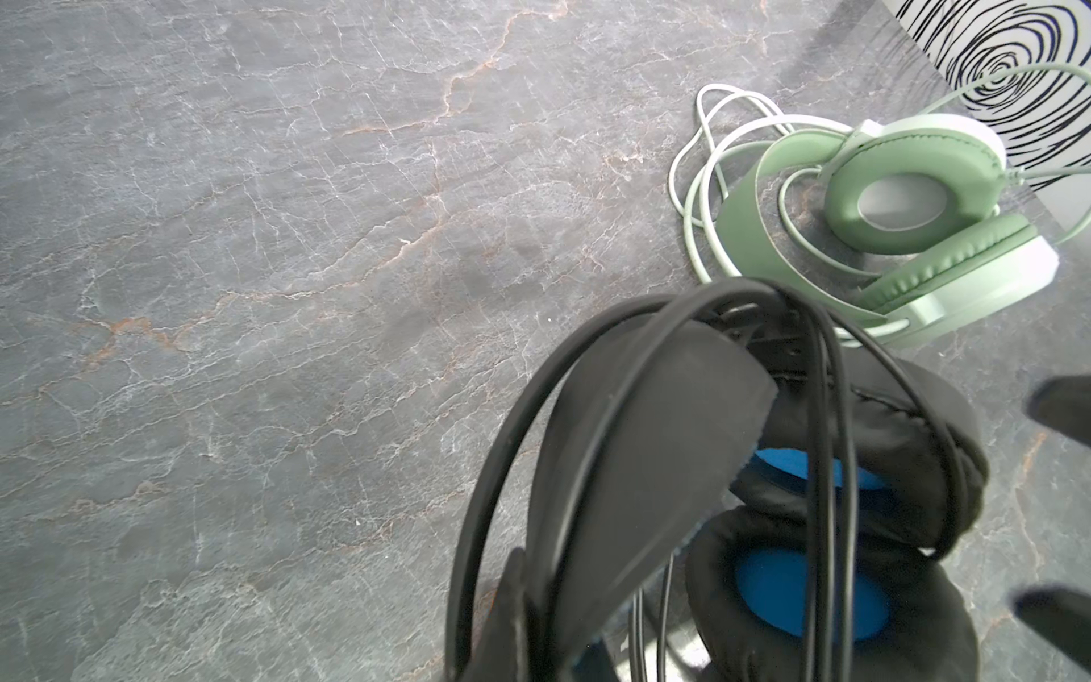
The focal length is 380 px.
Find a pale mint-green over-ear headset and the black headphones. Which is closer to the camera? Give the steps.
Pale mint-green over-ear headset: at (915, 176), depth ≈ 27.9 cm
Black headphones: at (631, 453), depth ≈ 7.7 cm
Compare the depths: 7.7 < 27.9
Closer to the camera: black headphones
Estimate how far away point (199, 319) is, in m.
0.21
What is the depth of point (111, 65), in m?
0.25
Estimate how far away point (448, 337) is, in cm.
23.7
